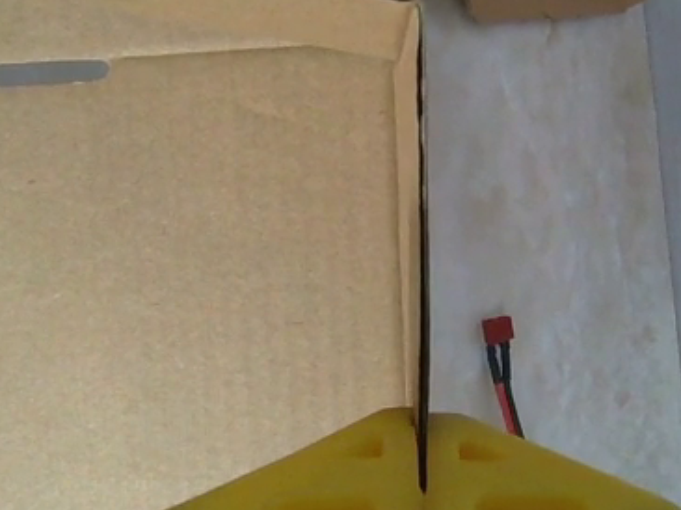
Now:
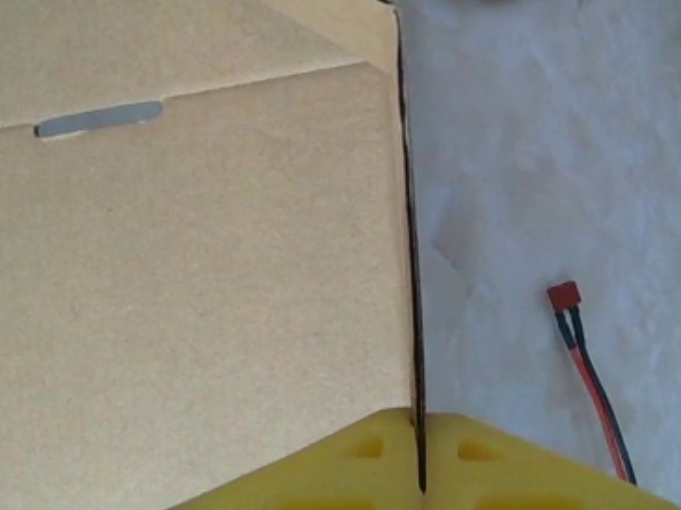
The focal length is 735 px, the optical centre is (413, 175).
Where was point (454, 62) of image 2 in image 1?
[431, 79]
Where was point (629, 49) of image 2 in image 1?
[584, 95]
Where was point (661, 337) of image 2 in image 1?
[573, 380]
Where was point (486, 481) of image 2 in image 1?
on the gripper
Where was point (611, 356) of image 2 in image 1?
[529, 394]
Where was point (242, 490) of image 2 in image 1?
on the gripper
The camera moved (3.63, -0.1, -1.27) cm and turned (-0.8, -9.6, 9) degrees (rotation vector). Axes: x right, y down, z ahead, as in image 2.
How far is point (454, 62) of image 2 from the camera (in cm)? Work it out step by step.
Match in image 1: (431, 79)
Lens distortion: small
Corrected for the turn = (431, 79) rotated by (0.8, 9.6, -9) degrees = (539, 55)
Disparity in x = 539 - 454 = 85 px
Pixels from centre = 539 - 413 = 126 px
Depth = (focal length * move right - pixels from centre * move ahead) / disparity = (735 * 3.63 - 126 * (-1.27)) / 85 = (2668.05 - (-160.02)) / 85 = 2828.07 / 85 = 33.3 cm
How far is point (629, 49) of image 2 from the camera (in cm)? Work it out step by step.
Match in image 1: (584, 95)
Lens distortion: small
Corrected for the turn = (584, 95) rotated by (0.8, 9.6, -9) degrees = (704, 43)
Disparity in x = 704 - 629 = 75 px
Pixels from centre = 704 - 413 = 291 px
Depth = (focal length * move right - pixels from centre * move ahead) / disparity = (735 * 3.63 - 291 * (-1.27)) / 75 = (2668.05 - (-369.57)) / 75 = 3037.62 / 75 = 40.5 cm
